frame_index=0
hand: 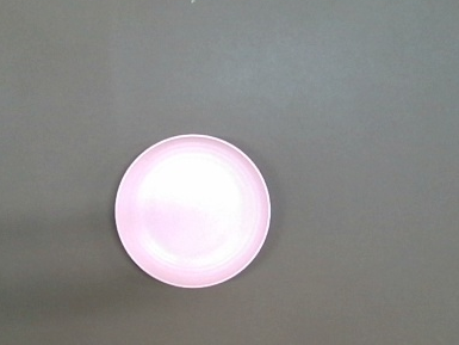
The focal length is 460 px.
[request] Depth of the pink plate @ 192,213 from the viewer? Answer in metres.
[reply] 0.596
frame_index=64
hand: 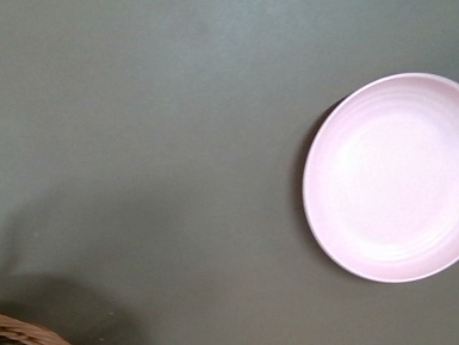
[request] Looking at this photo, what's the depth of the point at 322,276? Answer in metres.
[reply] 0.461
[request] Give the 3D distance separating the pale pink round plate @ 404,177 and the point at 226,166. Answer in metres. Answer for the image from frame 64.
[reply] 0.175
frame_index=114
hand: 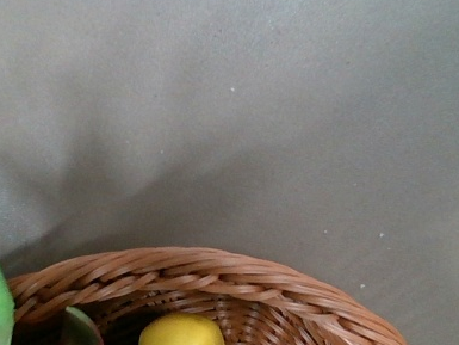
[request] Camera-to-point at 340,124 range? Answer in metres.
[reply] 0.222
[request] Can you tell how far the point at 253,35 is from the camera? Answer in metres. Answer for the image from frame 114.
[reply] 0.212
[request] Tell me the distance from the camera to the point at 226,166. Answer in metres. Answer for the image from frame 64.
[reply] 0.435
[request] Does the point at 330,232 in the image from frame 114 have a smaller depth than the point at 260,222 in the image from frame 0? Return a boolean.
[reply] True
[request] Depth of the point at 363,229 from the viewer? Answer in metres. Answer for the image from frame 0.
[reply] 0.622
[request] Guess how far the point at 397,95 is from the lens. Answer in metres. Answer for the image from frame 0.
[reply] 0.612
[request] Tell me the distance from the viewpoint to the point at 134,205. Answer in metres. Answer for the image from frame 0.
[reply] 0.584
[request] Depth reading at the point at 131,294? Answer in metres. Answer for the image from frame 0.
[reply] 0.604
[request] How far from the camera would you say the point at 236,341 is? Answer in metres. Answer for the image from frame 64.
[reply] 0.455
